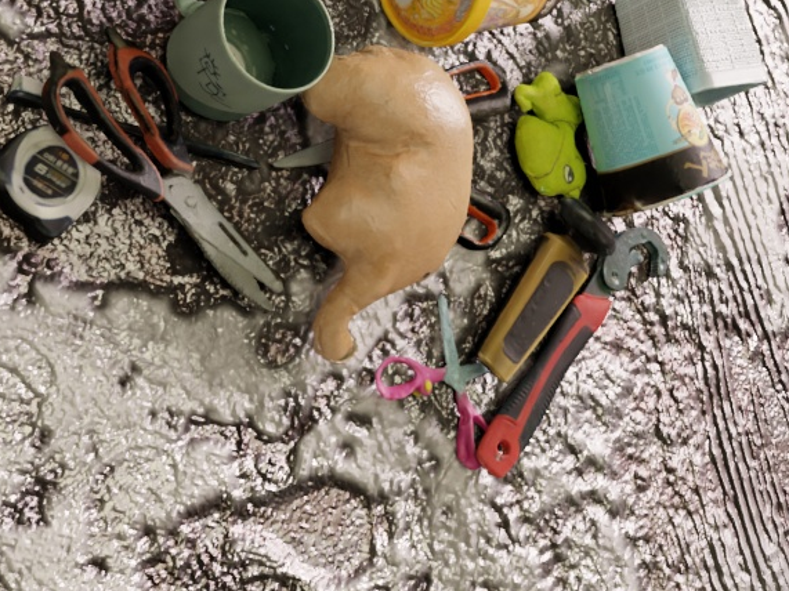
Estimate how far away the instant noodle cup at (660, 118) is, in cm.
103.6
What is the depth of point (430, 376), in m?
0.94
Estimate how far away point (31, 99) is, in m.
0.85
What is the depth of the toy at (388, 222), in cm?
90.0
